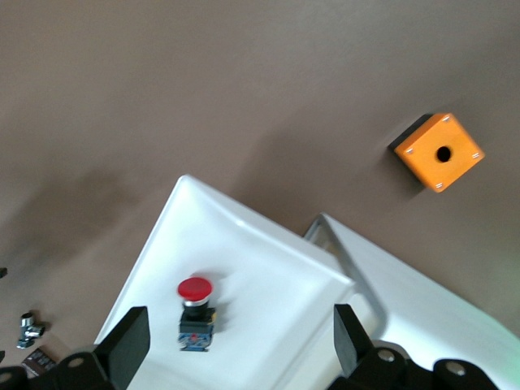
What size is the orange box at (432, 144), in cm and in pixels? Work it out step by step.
Physical size ~ 9.9 cm
Opposite edges: (414, 122), (459, 176)
Apparent size = sqrt((459 - 414)**2 + (176 - 122)**2) = 70 px
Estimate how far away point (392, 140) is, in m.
0.465
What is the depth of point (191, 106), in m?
0.464
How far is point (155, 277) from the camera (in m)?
0.364
